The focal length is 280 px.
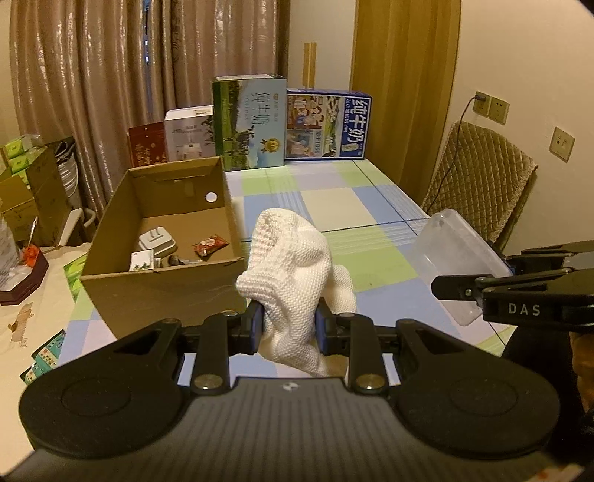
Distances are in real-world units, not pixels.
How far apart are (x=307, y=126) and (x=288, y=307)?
2.530 feet

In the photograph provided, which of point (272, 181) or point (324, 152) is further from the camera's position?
point (324, 152)

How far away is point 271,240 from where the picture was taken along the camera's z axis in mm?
152

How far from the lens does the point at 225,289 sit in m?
0.33

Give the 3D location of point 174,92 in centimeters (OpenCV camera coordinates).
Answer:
(-67.0, -82.5, 134.3)

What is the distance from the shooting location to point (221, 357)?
7.2cm

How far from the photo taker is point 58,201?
1.02 metres

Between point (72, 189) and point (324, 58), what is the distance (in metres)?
1.49

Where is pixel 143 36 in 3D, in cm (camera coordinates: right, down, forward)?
(-80.4, -109.3, 105.9)

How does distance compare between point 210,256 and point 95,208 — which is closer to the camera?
point 210,256

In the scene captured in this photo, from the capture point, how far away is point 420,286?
17.95 inches

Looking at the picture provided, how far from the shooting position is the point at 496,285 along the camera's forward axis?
0.13m

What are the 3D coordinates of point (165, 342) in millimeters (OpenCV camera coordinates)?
(-40, 34, 76)

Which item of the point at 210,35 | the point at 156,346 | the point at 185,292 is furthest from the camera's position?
the point at 210,35

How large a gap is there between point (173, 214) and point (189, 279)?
347 mm

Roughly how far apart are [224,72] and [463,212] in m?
1.41

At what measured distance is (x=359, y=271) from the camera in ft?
1.60

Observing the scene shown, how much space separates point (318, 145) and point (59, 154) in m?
1.36

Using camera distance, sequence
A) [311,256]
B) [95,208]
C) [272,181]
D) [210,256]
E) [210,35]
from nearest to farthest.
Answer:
[311,256] → [210,256] → [272,181] → [210,35] → [95,208]

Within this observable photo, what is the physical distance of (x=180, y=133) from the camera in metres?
0.67

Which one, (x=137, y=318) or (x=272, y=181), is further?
(x=272, y=181)

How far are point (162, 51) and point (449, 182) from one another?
5.225 ft

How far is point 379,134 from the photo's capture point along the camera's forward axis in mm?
973
